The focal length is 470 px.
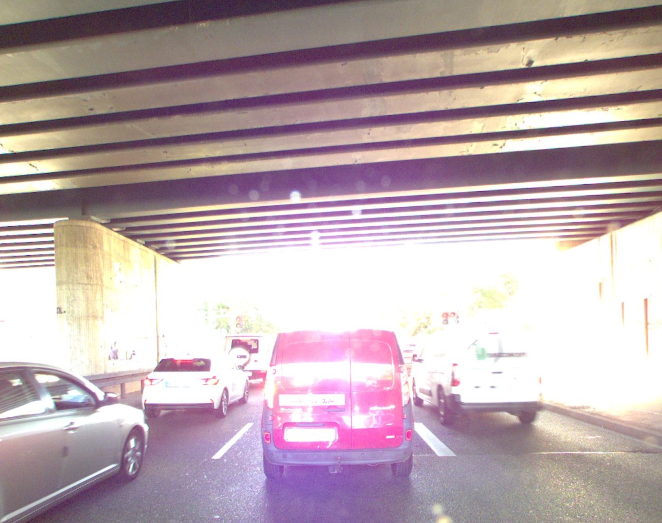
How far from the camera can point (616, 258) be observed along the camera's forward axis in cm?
1464

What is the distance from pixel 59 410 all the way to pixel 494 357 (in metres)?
6.62

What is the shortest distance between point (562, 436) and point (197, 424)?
671 cm

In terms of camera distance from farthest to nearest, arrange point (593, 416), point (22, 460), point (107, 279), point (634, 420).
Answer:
point (107, 279), point (593, 416), point (634, 420), point (22, 460)

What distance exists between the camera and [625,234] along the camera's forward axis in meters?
14.2

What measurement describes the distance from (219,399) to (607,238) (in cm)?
1273

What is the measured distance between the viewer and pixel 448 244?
1876 centimetres

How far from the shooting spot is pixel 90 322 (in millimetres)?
12474

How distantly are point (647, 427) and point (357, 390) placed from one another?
5.40 m

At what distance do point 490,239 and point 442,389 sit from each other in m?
10.9

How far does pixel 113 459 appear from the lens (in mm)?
4754

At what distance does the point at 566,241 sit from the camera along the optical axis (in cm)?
1920

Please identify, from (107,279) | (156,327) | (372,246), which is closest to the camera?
(107,279)

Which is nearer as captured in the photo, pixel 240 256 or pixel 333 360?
pixel 333 360

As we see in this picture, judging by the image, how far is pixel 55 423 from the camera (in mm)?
3818

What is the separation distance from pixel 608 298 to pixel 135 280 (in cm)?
1491

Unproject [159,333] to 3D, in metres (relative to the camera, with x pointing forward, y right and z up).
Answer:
(16.80, -6.17, -2.57)

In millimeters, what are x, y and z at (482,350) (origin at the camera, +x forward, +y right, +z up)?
(8128, 2639, -1540)

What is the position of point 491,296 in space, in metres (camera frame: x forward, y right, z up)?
(69.29, 23.33, -5.29)

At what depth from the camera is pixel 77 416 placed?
4.56 meters

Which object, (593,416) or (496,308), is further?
(496,308)

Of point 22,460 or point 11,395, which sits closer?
point 22,460

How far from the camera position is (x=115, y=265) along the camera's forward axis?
45.7ft
